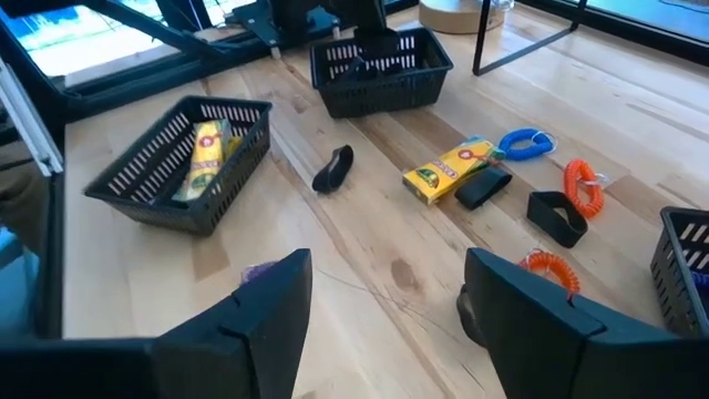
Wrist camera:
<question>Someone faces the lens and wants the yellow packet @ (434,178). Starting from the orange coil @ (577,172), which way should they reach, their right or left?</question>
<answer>right</answer>
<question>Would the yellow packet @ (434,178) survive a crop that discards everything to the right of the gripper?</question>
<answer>no</answer>
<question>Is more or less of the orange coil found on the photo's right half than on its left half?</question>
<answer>more</answer>
